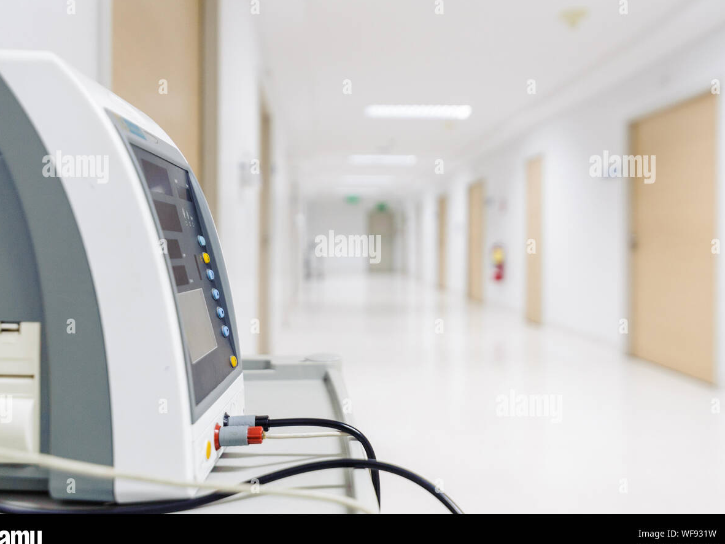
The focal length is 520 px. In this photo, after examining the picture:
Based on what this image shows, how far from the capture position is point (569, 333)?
6.01 metres

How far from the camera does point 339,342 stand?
519 cm

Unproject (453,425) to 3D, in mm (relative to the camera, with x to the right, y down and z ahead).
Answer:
(473, 794, 2715)

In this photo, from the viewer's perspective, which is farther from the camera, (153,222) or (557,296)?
(557,296)

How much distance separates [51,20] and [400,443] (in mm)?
2083

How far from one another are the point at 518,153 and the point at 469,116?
1.17 metres

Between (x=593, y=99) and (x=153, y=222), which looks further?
(x=593, y=99)

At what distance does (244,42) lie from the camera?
9.78 ft

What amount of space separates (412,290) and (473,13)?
8460 mm

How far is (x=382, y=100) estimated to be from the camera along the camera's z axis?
20.2 ft

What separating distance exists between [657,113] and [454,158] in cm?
573

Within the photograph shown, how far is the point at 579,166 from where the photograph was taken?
5868 mm

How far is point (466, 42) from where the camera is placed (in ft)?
14.4

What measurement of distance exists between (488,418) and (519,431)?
23cm

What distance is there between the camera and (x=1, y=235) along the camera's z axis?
0.52 m

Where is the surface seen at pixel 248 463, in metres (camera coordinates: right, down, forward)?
(-0.13, 0.22, 0.60)

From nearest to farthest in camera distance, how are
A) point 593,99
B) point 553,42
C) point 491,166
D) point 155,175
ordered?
point 155,175 → point 553,42 → point 593,99 → point 491,166

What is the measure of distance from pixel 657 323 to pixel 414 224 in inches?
480

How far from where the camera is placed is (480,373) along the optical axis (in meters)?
3.92

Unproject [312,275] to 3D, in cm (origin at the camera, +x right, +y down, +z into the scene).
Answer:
(-165, 11, 1707)

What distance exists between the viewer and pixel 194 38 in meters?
2.00
